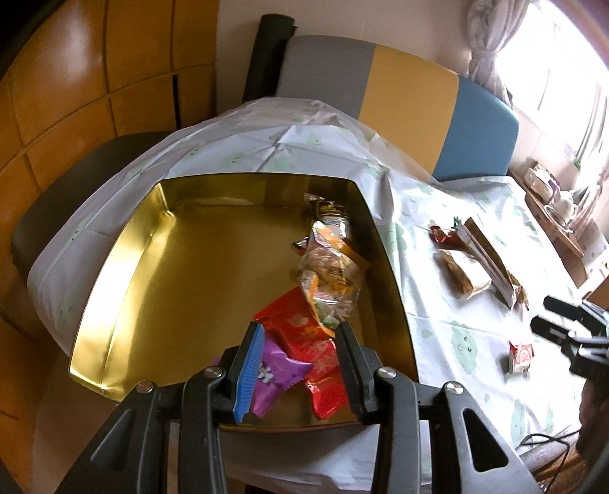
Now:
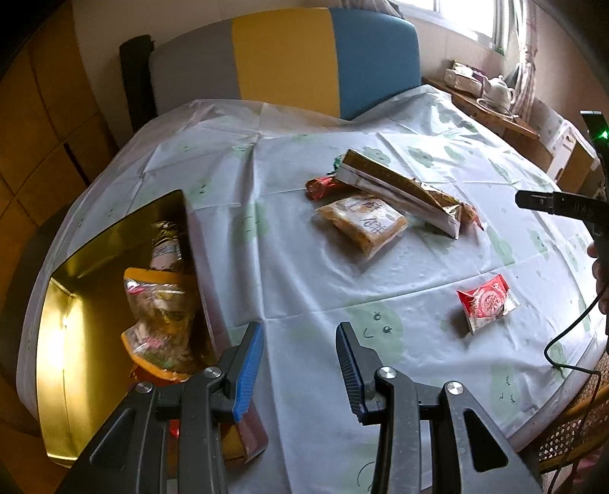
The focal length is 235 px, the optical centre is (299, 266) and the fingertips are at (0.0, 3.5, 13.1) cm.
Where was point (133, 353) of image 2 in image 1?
[308, 298]
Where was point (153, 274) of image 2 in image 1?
[334, 238]
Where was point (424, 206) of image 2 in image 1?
[502, 278]
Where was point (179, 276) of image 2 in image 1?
[351, 251]
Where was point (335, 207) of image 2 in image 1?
[452, 254]
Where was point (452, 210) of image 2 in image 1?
[515, 288]
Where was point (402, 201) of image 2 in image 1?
[490, 269]
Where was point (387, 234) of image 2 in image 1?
[480, 287]
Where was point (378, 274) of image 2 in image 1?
[467, 311]
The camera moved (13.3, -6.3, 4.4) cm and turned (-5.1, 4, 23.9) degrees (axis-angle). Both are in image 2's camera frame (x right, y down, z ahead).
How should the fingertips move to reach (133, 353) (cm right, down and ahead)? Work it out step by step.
Match in image 1: (308, 298)
Lens distortion: too large to triangulate
Depth ≈ 14.1 cm
Right of the camera ≈ -13.1 cm
Down from the camera ≈ 6.9 cm
Offset = (right, down, depth) - fingertips = (-13.1, 6.9, 14.1) - (0.0, 3.5, 13.1) = (-13.1, 3.4, 1.0) cm
Between the fingers? no
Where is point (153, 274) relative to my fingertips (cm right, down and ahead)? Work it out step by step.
Match in image 1: (334, 238)
Lens distortion: too large to triangulate
Depth ≈ 18.3 cm
Right of the camera ≈ -13.2 cm
Down from the camera ≈ 0.8 cm
Offset = (right, down, depth) - fingertips = (-13.2, 0.8, 18.3) - (0.0, 3.5, 13.1) = (-13.2, -2.7, 5.2) cm
Between the fingers? no
